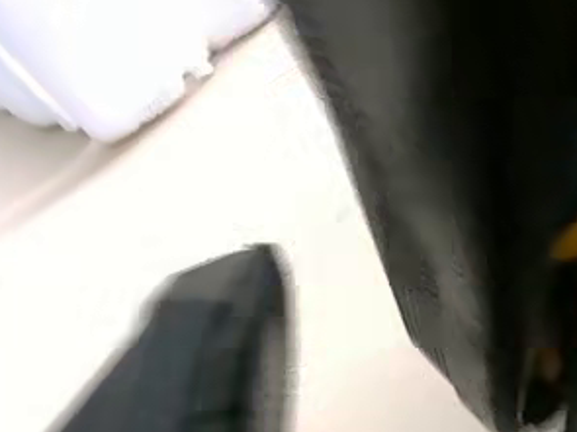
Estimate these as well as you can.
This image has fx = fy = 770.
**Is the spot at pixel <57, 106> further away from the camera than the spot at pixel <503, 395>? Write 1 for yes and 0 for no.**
1

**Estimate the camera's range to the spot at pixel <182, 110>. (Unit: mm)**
About 392 mm

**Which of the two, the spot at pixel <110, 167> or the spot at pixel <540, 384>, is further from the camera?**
The spot at pixel <110, 167>

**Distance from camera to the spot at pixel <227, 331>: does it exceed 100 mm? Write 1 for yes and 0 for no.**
0

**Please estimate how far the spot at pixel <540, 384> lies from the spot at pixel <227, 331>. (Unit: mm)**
About 40 mm

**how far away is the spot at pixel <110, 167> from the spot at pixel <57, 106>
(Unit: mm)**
About 35 mm

